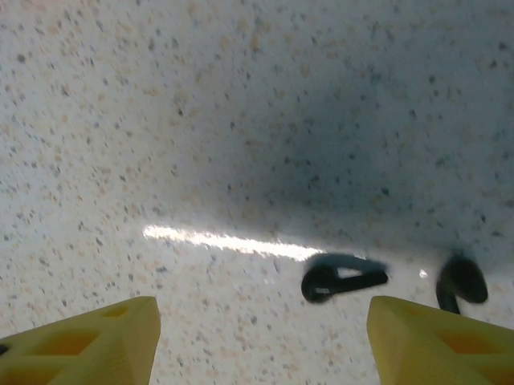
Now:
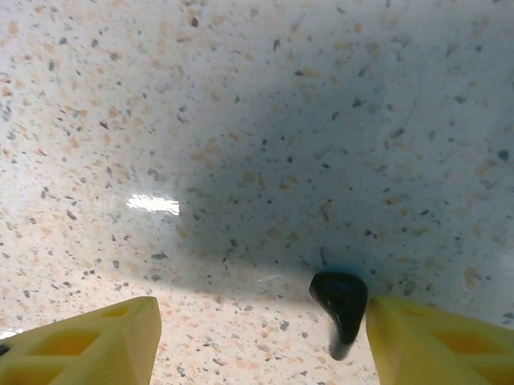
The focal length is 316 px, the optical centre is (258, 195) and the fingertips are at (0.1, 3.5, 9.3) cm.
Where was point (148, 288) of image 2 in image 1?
[154, 294]
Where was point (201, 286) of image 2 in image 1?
[192, 292]
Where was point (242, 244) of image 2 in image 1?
[220, 258]
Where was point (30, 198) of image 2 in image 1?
[70, 230]
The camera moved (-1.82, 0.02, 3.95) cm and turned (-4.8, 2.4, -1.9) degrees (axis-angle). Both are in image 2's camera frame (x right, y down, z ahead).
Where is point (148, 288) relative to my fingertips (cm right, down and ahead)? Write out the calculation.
In image 1: (154, 294)
Lens distortion: small
Corrected for the turn = (154, 294) rotated by (4.8, -2.4, 1.9) degrees = (139, 263)
Shift in y = 263 - 288 = -25 px
Pixels from centre = 263 - 195 = 68 px
Depth = (focal length · move down - pixels from centre · move ahead) / shift = (316 · 0.02 - 68 · 3.95) / (-25) = (6.32 - 268.6) / (-25) = -262.28 / (-25) = 10.5 cm
Right of the camera = (x - centre x) · depth / focal length = (148 - 258) · 10.5 / 316 = -3.7 cm
Down from the camera = (y - centre y) · depth / focal length = (288 - 195) · 10.5 / 316 = 3.1 cm
Offset = (right, down, depth) - fingertips = (-3.7, 3.1, 10.5) - (0.1, 3.5, 9.3) = (-3.8, -0.4, 1.2) cm
Would closing now pinch that exact spot? maybe
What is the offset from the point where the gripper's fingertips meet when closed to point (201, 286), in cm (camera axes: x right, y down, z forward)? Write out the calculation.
In image 1: (192, 292)
Lens distortion: small
Corrected for the turn = (192, 292) rotated by (4.8, -2.4, 1.9) degrees = (177, 262)
Shift in x = 177 - 201 = -24 px
Pixels from centre = 177 - 258 = -81 px
Depth = (focal length · move right - pixels from centre · move ahead) / shift = (316 · (-1.82) - (-81) · 3.95) / (-24) = (-575.12 - (-319.95)) / (-24) = -255.17 / (-24) = 10.6 cm
Right of the camera = (x - centre x) · depth / focal length = (201 - 258) · 10.6 / 316 = -1.9 cm
Down from the camera = (y - centre y) · depth / focal length = (286 - 195) · 10.6 / 316 = 3.1 cm
Offset = (right, down, depth) - fingertips = (-1.9, 3.1, 10.6) - (0.1, 3.5, 9.3) = (-2.0, -0.4, 1.3) cm
Would closing now pinch that exact spot? maybe
